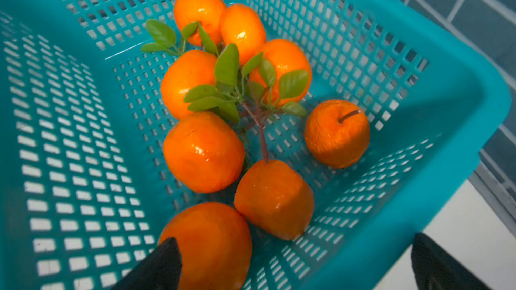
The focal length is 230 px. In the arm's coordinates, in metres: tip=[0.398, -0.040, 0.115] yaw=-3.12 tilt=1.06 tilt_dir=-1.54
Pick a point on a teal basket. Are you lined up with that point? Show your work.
Teal basket: at (71, 194)
Going straight down, the gripper lands at: (290, 255)
Gap right in the image: about -0.136 m
Gap up in the image: about 0.028 m
Image right, in the arm's axes = (cos(yaw), sin(yaw)) = (cos(-3.12), sin(-3.12)) = (-1.000, -0.022)
Image up, in the arm's axes = (-sin(yaw), cos(yaw)) = (0.022, -1.000)
Move = gap right * image right + gap up * image up = -0.136 * (-1.000, -0.022) + 0.028 * (0.022, -1.000) = (0.137, -0.025) m
Target = tip + move = (0.398, -0.040) + (0.137, -0.025) = (0.535, -0.065) m
Length of the move = sqrt(0.137^2 + (-0.025)^2) = 0.139 m
Lined up (within 0.02 m)? 0.139 >= 0.02, so no
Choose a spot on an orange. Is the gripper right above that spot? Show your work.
Orange: at (202, 147)
Going straight down, the gripper lands at: (290, 255)
Gap right in the image: about -0.064 m
Gap up in the image: about 0.061 m
Image right, in the arm's axes = (cos(yaw), sin(yaw)) = (cos(-3.12), sin(-3.12)) = (-1.000, -0.022)
Image up, in the arm's axes = (-sin(yaw), cos(yaw)) = (0.022, -1.000)
Move = gap right * image right + gap up * image up = -0.064 * (-1.000, -0.022) + 0.061 * (0.022, -1.000) = (0.065, -0.060) m
Target = tip + move = (0.398, -0.040) + (0.065, -0.060) = (0.463, -0.100) m
Length of the move = sqrt(0.065^2 + (-0.060)^2) = 0.088 m
Lined up (within 0.02 m)? 0.088 >= 0.02, so no
